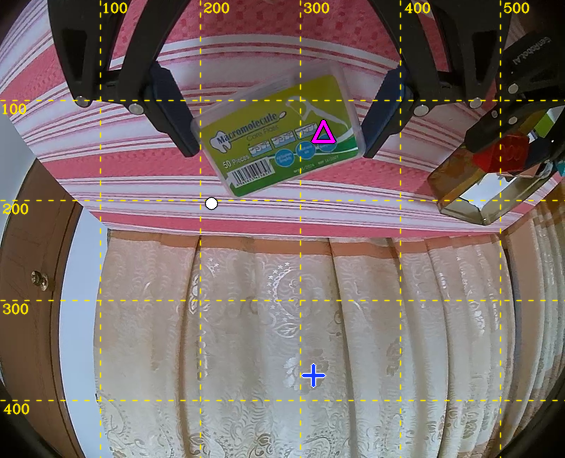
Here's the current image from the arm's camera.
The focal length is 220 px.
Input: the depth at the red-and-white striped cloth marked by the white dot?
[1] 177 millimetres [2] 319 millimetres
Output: [2] 319 millimetres
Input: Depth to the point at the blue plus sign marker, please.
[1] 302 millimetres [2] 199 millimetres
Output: [1] 302 millimetres
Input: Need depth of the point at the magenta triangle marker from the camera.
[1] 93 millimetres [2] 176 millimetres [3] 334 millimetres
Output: [1] 93 millimetres
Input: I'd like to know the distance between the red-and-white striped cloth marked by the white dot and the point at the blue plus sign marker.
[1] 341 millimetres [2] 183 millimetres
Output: [1] 341 millimetres
